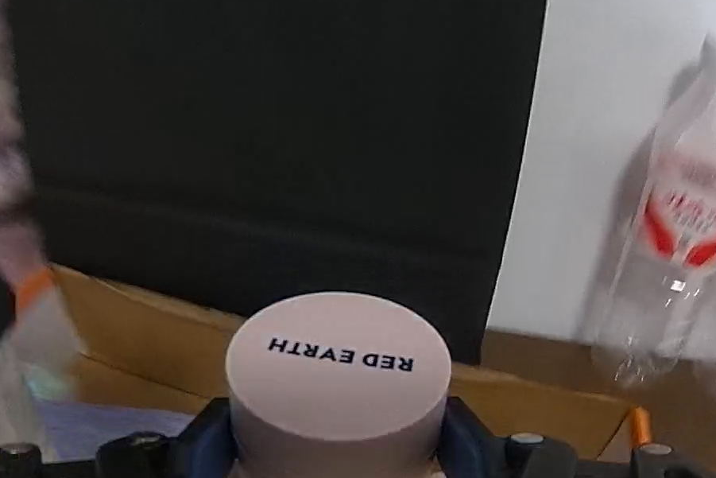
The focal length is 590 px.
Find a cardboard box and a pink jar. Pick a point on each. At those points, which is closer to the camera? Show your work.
Cardboard box: at (536, 396), depth: about 26.3 cm
Pink jar: at (338, 413), depth: about 11.6 cm
Depths: 11.6 < 26.3
Closer: pink jar
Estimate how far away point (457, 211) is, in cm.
23.8
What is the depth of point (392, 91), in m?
0.217
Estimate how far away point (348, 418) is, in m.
0.115
